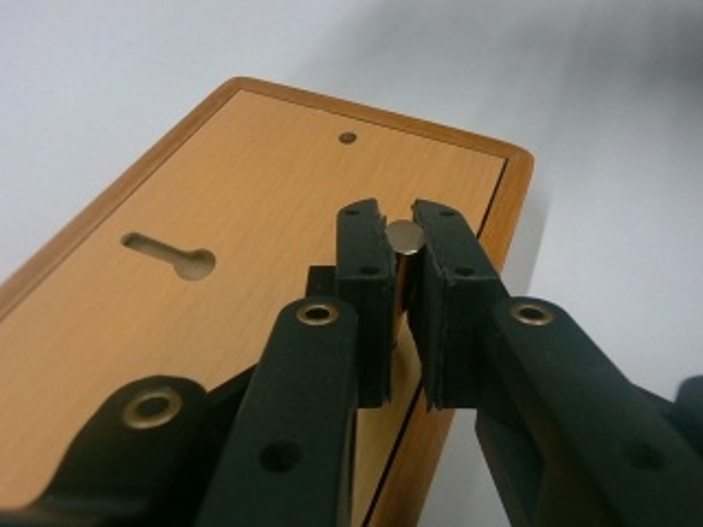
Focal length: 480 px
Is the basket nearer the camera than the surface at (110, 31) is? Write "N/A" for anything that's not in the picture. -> N/A
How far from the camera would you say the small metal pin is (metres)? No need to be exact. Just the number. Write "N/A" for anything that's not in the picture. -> 0.10
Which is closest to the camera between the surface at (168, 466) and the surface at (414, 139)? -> surface at (168, 466)
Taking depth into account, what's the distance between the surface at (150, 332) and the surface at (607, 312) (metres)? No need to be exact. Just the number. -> 0.13
